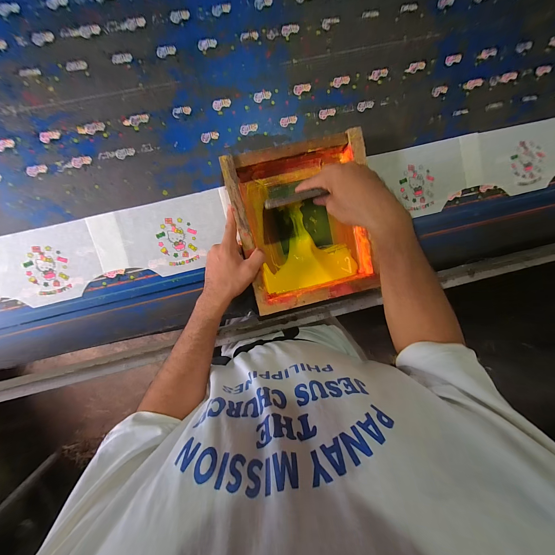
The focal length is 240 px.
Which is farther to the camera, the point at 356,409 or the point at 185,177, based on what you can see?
the point at 185,177

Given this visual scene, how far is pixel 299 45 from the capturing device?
1.474 ft

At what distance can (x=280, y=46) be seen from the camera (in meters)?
0.447

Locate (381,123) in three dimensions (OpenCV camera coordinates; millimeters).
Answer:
(205, -303, 475)

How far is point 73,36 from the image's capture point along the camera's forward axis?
0.414 metres

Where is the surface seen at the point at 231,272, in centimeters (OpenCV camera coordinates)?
(-7.6, -0.9, 40.0)

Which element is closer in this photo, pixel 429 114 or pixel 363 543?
pixel 363 543

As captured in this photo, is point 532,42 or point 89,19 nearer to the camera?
point 89,19

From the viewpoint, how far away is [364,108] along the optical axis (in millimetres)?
469

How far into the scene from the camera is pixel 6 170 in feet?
1.389

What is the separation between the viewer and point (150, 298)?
459mm

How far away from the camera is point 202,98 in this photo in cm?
44.0

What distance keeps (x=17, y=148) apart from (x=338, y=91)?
0.593m

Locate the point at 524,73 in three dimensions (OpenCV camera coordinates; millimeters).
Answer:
(519, -429, 505)

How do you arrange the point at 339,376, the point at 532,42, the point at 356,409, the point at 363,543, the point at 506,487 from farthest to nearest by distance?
1. the point at 532,42
2. the point at 339,376
3. the point at 356,409
4. the point at 506,487
5. the point at 363,543

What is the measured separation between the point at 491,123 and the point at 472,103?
58mm

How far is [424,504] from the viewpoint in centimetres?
16.7

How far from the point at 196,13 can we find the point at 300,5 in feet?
0.624

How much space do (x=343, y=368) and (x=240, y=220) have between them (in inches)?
11.28

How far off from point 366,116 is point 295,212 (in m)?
0.234

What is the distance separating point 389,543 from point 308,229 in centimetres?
41.8

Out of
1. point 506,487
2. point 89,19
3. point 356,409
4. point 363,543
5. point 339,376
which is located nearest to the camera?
point 363,543

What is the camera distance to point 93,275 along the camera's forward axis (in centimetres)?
44.4
